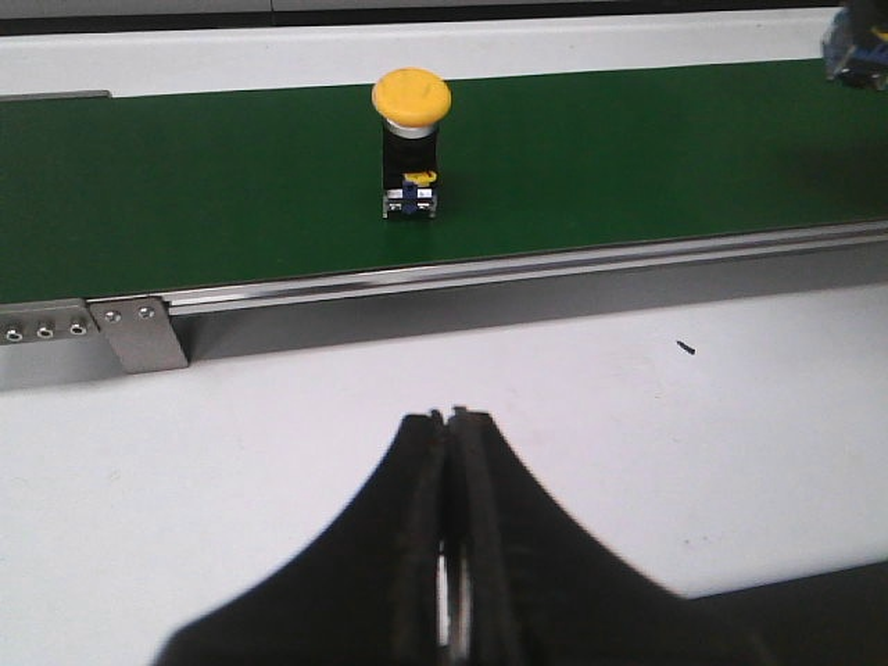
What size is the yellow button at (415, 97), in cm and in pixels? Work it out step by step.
Real size ≈ 3.7 cm
Endpoints: (372, 97), (450, 97)
Size in the image = 450 - 372 = 78 px
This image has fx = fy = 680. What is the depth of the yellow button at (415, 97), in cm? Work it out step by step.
Distance from the camera = focal length × real size / size in the image = 680 × 3.7 / 78 = 32.3 cm
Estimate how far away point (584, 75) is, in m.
0.464
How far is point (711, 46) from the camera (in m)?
0.618
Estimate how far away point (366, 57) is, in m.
0.568
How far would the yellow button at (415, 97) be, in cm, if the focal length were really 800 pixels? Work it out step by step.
Distance from the camera = focal length × real size / size in the image = 800 × 3.7 / 78 = 37.9 cm
